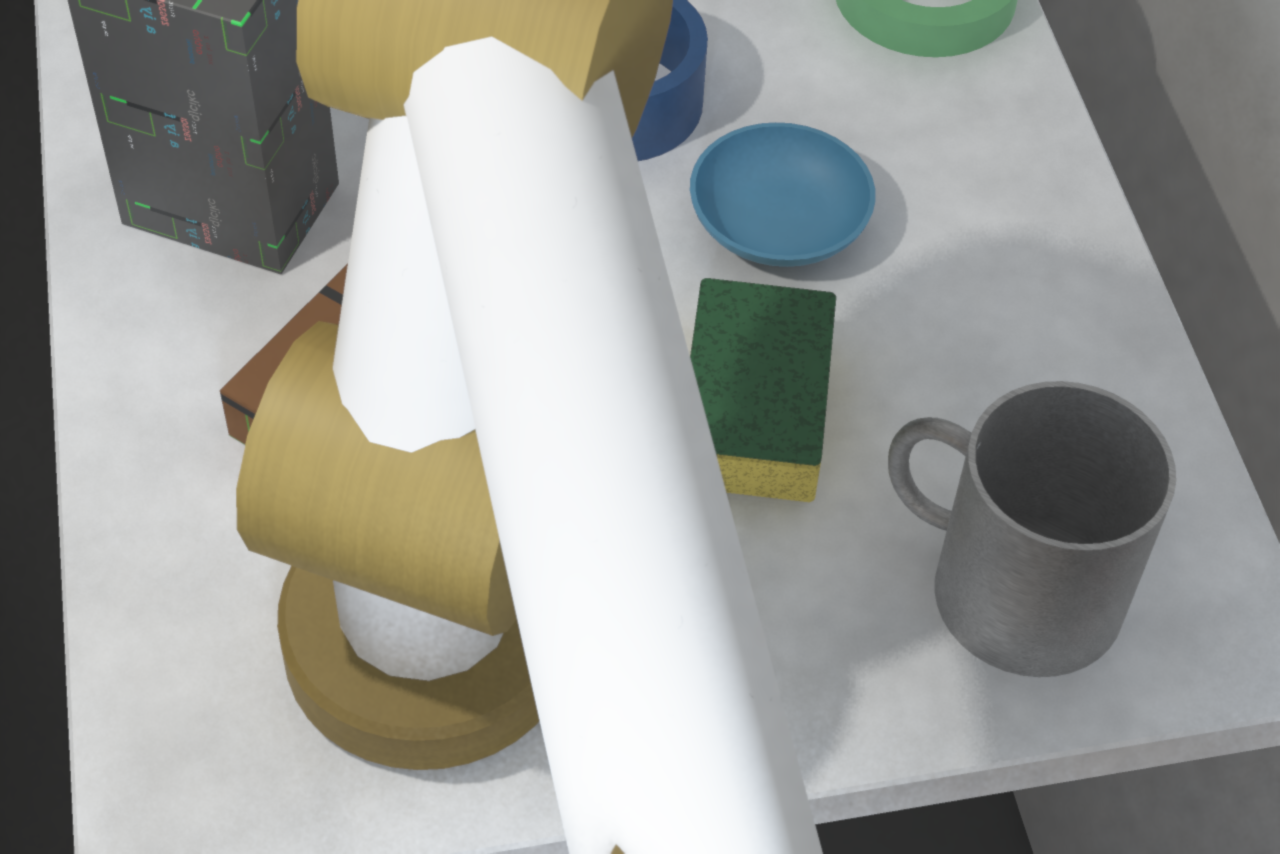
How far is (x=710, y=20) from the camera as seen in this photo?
1.246 meters

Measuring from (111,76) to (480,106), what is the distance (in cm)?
37.0

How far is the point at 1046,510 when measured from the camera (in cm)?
103.5

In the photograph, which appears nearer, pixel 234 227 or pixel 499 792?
pixel 499 792

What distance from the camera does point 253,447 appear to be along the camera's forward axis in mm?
848

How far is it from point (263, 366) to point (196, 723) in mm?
178

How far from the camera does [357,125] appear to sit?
46.79 inches

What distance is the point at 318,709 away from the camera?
0.942 m

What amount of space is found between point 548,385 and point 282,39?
1.307 feet

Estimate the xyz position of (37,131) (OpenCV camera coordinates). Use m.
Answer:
(-0.655, -0.321, 2.355)

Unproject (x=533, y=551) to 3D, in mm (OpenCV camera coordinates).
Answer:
(-34, 40, 690)

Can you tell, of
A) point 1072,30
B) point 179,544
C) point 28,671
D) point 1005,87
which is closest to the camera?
point 179,544

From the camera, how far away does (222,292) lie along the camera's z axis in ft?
3.658

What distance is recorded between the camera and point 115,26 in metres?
1.016

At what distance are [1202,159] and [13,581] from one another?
3.918ft

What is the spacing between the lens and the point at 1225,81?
1277 mm

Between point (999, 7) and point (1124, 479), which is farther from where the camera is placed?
point (999, 7)
